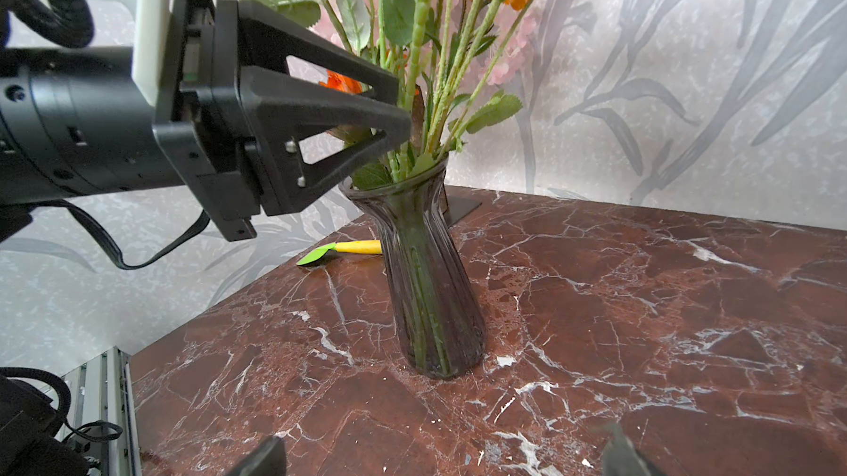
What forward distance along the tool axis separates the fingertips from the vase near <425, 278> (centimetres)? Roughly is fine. ~20 centimetres
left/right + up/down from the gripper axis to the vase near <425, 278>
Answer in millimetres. 18 millimetres left, 50 millimetres down
